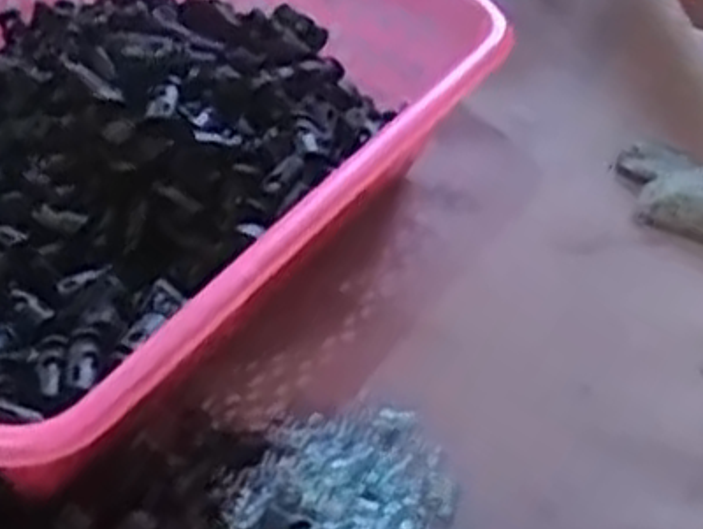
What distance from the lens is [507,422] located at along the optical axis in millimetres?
462

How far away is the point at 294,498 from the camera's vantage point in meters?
0.41

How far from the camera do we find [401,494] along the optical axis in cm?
42.8

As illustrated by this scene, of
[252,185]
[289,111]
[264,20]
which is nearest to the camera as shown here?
[252,185]

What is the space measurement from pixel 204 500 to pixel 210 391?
53 mm

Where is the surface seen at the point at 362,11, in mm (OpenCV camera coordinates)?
(5, -117, 571)

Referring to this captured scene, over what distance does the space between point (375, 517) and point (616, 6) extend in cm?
35.6

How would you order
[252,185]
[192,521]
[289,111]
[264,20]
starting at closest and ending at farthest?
[192,521], [252,185], [289,111], [264,20]

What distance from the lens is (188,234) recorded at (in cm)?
47.2

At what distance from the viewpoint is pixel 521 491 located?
442 millimetres

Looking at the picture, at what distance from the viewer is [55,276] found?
447mm

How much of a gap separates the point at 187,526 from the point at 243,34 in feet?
0.81

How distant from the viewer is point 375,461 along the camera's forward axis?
0.43 meters

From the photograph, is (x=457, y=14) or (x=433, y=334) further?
(x=457, y=14)

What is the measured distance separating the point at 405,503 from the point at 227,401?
77 millimetres

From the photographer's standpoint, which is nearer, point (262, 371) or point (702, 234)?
point (262, 371)

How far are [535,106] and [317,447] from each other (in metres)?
0.25

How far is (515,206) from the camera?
55.7 centimetres

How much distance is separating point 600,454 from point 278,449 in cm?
11.9

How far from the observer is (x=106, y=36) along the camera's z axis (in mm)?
521

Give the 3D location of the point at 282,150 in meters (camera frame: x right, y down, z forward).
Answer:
(-0.028, -0.046, 0.492)

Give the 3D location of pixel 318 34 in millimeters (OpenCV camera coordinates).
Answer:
(-16, -108, 581)

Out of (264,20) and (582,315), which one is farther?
(264,20)
